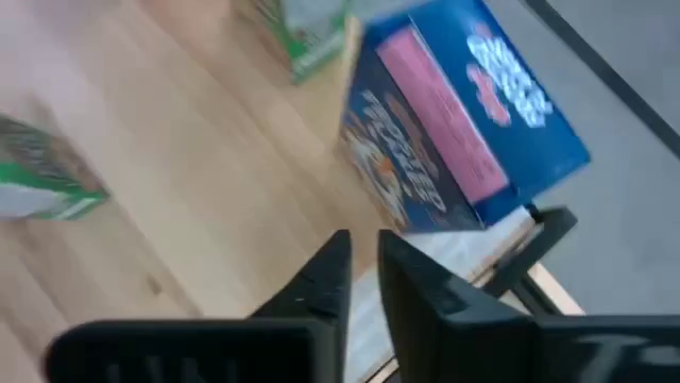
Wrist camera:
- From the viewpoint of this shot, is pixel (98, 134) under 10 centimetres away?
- No.
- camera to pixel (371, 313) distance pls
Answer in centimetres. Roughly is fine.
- Estimated at 21 centimetres.
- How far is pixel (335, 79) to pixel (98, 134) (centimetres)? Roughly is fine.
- Looks like 16 centimetres.
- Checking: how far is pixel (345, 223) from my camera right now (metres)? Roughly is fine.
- It's 0.22 metres away.
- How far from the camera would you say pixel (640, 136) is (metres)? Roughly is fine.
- That's 1.14 metres.
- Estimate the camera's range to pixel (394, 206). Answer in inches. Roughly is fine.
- The depth is 7 inches.
